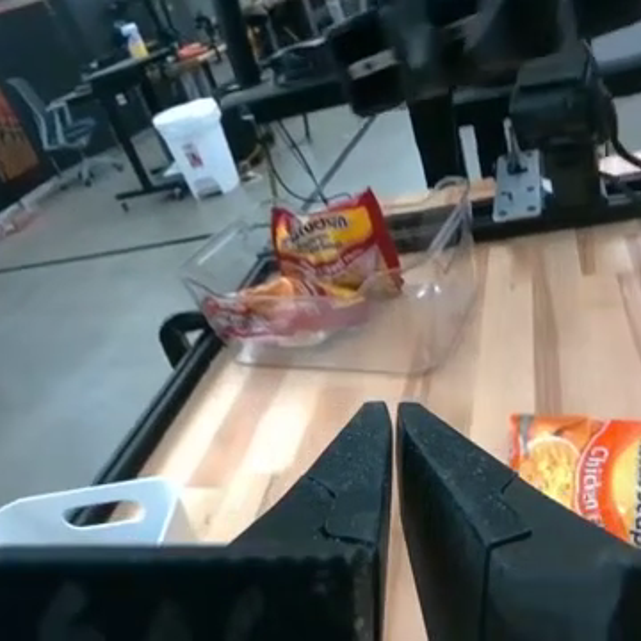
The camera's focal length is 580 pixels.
Could you tell me whether the white bin at column 189, row 127 would fit into a gap 0.8 ft wide? -> Nope.
Need to know how long the white bin at column 189, row 127 is before moving on. Give it in feet. No need to be exact. -> 2 ft.
